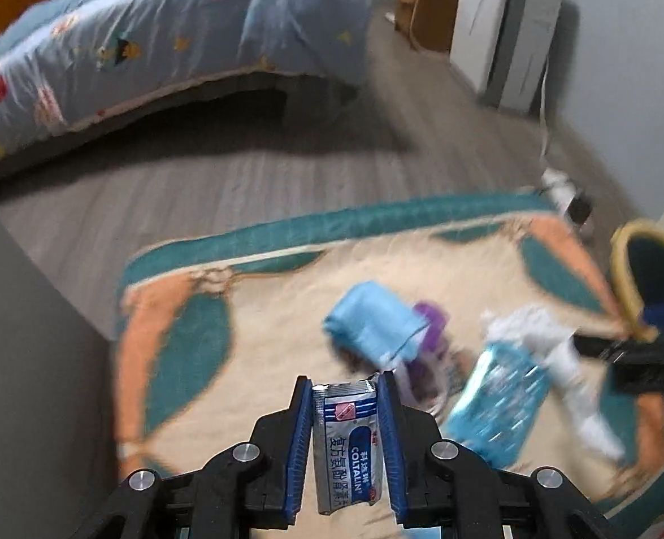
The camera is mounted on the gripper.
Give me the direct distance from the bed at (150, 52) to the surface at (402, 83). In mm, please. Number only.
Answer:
884
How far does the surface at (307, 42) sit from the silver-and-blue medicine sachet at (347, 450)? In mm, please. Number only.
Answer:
822
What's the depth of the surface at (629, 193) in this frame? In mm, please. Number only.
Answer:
696
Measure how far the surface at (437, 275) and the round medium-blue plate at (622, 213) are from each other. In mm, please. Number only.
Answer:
no round medium-blue plate in view
